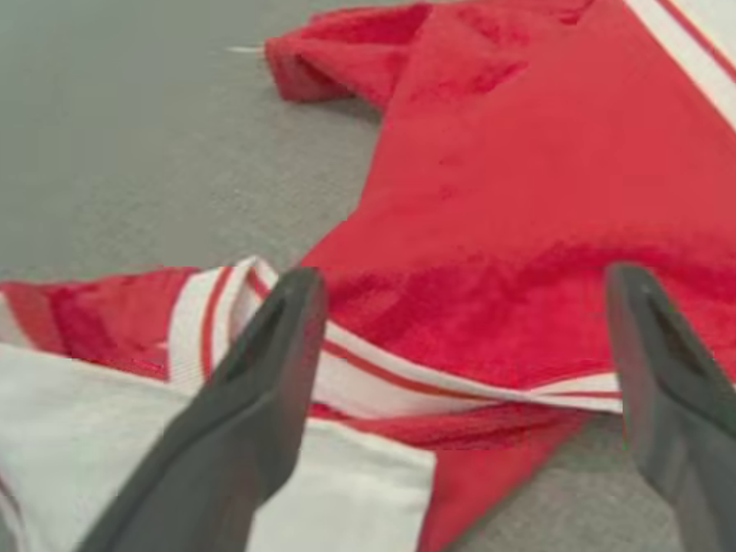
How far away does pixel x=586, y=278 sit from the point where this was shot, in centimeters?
20.4 cm from the camera.
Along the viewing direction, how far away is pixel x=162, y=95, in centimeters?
Its depth is about 37.2 cm.
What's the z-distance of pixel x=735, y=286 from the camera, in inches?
It's about 7.5 in away.
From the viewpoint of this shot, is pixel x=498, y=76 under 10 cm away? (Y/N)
N
